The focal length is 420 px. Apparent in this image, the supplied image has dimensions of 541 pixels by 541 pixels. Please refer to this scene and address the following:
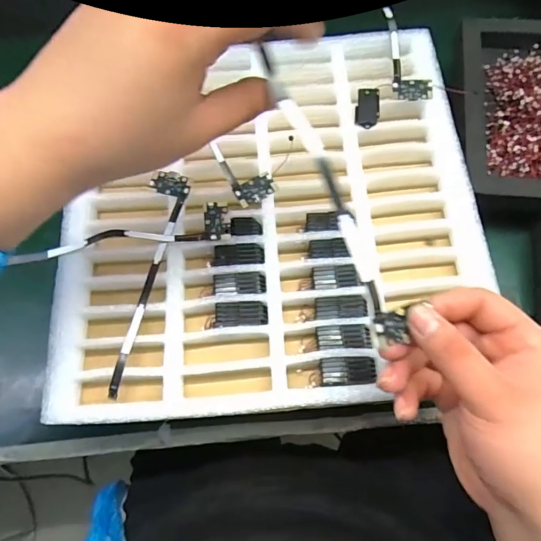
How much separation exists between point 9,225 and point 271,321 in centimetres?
18.3

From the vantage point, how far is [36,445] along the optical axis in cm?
37.7

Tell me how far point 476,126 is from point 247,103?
0.968 ft

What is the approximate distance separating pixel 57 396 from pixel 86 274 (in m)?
0.098

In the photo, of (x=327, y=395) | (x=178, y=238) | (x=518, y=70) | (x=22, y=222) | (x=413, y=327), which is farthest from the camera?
(x=518, y=70)

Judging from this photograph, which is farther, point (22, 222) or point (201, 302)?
point (201, 302)

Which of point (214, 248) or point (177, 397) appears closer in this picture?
point (177, 397)

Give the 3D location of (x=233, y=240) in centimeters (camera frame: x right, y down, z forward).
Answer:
(-3.0, -2.4, 34.4)

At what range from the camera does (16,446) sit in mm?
373

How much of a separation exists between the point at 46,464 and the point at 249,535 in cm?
87.7

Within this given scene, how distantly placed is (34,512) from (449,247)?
45.10 inches

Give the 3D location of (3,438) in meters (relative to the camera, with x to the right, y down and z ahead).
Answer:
(-0.240, 0.151, 0.379)

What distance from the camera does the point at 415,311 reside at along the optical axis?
234 millimetres

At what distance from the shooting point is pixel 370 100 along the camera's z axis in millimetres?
381

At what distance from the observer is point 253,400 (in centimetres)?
30.2

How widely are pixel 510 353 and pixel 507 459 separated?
2.21 inches

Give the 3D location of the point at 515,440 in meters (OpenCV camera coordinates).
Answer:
(0.122, 0.084, 0.209)

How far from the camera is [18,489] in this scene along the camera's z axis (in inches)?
40.22

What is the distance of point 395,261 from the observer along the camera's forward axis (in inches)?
14.62

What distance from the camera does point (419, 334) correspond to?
232 millimetres

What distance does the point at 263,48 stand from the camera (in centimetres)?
22.3

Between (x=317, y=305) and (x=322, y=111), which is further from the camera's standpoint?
(x=322, y=111)

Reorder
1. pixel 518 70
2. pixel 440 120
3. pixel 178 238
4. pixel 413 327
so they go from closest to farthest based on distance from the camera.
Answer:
1. pixel 413 327
2. pixel 178 238
3. pixel 440 120
4. pixel 518 70
